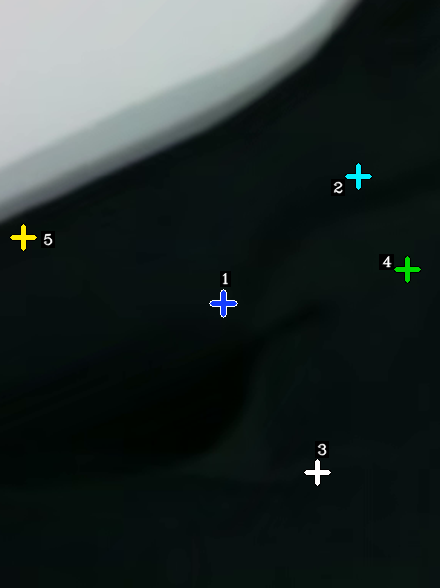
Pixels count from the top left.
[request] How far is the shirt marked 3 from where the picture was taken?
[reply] about 31.4 centimeters
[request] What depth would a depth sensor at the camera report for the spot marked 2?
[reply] about 29.2 centimeters
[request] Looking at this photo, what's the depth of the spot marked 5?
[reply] about 22.8 centimeters
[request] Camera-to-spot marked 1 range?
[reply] about 26.9 centimeters
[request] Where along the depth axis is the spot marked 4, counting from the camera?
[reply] about 32.3 centimeters
